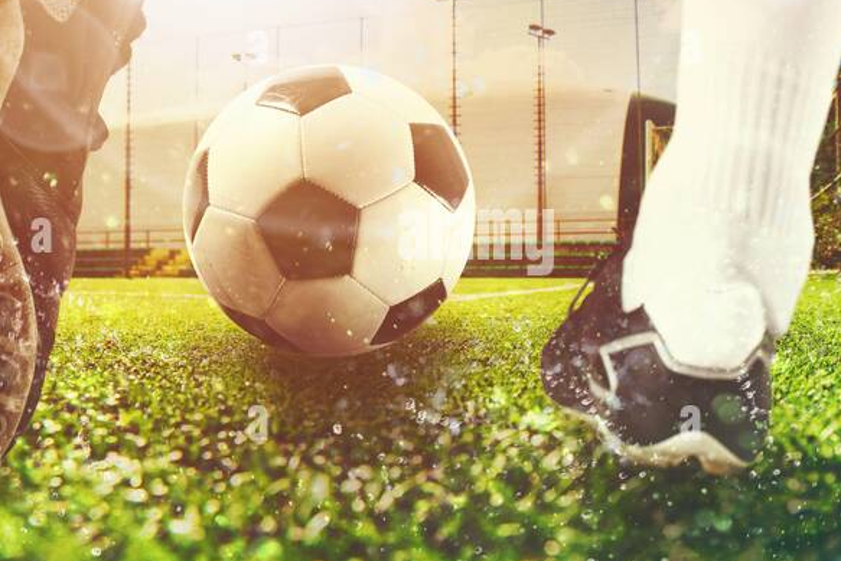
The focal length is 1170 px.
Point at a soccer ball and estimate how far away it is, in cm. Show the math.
Position in the image: (331, 208)
Edge pixels: (192, 168), (469, 250)
Apparent size = √((469 − 192)² + (250 − 168)²) = 289 px
Physical size ≈ 22.0 cm
Distance from the camera = focal length × physical size ÷ apparent size = 1170 × 22.0 ÷ 289 = 89.1 cm
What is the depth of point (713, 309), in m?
0.650
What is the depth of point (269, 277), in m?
0.870
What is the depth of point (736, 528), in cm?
63.5
